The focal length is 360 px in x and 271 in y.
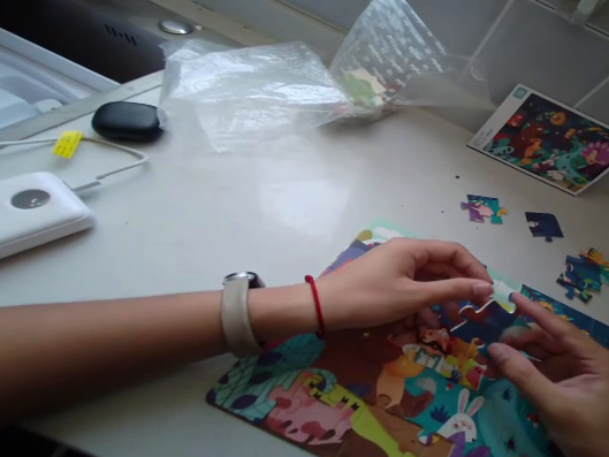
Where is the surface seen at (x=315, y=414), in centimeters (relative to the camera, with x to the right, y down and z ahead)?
(1.2, 17.5, 28.6)

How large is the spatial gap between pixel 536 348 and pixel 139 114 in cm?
45.9

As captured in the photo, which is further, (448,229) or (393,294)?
(448,229)

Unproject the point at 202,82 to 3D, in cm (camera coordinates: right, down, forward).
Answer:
(-8.9, -17.5, 35.1)

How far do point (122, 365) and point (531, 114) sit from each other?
0.484m

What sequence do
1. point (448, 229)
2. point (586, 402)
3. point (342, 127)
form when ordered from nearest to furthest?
point (586, 402)
point (448, 229)
point (342, 127)

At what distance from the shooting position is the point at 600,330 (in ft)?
1.031

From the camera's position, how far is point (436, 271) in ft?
0.894

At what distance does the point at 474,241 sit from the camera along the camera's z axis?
36.5 cm

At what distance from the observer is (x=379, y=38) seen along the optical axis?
305 millimetres

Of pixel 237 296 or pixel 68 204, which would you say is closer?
pixel 237 296

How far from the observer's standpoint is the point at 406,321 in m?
0.319

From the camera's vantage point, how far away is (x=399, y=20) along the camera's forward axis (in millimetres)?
286

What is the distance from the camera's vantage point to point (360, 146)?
43.1 centimetres

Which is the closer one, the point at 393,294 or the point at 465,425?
the point at 393,294

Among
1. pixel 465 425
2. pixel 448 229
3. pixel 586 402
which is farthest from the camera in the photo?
pixel 448 229

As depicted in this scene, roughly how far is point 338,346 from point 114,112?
35.0cm

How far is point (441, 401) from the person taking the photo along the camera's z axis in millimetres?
285

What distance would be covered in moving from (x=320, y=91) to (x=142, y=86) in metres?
0.202

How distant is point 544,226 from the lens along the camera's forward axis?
38.0 cm

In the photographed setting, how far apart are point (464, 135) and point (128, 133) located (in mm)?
388

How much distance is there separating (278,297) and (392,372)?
135mm

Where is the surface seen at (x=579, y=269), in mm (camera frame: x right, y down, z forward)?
(307, 68, 346)
